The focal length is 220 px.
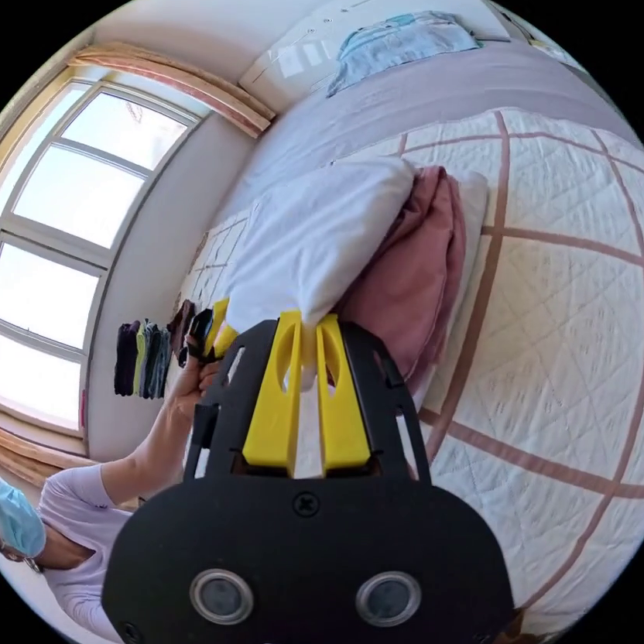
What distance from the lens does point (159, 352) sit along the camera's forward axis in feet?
2.896

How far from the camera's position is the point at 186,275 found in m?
1.152

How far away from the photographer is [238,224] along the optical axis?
710 millimetres

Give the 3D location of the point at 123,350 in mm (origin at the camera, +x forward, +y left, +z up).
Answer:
(752, 935, -110)

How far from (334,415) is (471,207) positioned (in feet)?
0.757

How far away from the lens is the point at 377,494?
0.141 ft

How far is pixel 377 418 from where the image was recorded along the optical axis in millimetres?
68

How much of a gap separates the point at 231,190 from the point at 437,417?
5.139 feet

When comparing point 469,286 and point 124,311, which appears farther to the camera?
point 124,311

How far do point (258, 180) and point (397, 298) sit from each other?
930 millimetres

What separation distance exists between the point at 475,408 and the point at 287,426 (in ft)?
0.479

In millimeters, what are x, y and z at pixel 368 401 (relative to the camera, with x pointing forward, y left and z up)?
(73, -17, -28)

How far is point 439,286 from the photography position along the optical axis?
125mm

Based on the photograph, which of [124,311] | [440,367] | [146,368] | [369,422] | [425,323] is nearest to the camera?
[369,422]

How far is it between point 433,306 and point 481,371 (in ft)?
0.237

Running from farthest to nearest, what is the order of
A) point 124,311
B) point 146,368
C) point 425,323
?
point 124,311, point 146,368, point 425,323

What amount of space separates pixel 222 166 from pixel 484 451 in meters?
1.873

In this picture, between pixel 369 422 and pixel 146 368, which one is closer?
pixel 369 422

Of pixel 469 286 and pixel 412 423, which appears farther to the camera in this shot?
pixel 469 286

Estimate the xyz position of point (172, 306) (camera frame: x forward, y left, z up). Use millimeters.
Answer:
(1201, 963, 122)

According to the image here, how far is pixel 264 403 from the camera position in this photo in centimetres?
7.0

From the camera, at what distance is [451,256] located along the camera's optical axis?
5.31 inches

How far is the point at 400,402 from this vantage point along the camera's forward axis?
0.242 ft
